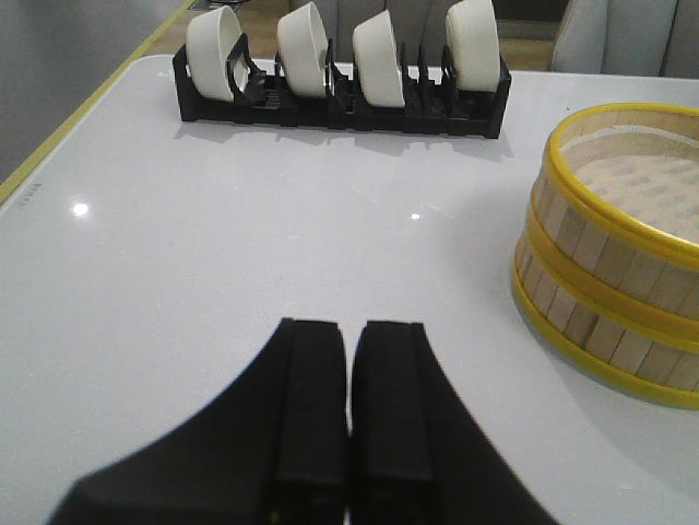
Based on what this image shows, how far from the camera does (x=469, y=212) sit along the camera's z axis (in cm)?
55.0

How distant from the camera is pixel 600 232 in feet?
1.14

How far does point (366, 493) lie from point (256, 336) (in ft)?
1.14

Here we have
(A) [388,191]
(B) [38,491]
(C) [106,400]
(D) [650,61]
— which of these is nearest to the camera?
(B) [38,491]

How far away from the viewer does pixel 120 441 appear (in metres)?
0.34

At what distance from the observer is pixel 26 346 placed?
1.297 feet

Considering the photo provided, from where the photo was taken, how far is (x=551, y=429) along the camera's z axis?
361 mm

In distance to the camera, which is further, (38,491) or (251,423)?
(38,491)

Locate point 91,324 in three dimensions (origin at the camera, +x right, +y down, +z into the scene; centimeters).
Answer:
(-19.9, 6.6, 41.4)

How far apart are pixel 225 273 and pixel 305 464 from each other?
1.316ft

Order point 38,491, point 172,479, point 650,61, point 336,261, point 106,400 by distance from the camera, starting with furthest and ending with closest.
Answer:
1. point 650,61
2. point 336,261
3. point 106,400
4. point 38,491
5. point 172,479

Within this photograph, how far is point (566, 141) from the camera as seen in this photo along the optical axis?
1.476ft

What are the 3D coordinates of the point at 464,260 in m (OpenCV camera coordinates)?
(0.105, 0.021, 0.491)

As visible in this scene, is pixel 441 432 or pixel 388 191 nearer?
pixel 441 432

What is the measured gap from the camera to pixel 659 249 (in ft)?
1.05

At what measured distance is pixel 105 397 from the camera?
14.37 inches

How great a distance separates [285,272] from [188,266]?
0.09m

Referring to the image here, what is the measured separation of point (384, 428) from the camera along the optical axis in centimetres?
8.2

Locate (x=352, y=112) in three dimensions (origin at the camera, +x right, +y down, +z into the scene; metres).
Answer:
(0.002, -0.157, 0.667)

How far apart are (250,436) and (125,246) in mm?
452

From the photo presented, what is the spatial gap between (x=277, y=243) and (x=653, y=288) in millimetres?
303

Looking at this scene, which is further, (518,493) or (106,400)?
(106,400)

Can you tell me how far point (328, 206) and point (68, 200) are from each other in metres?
0.26
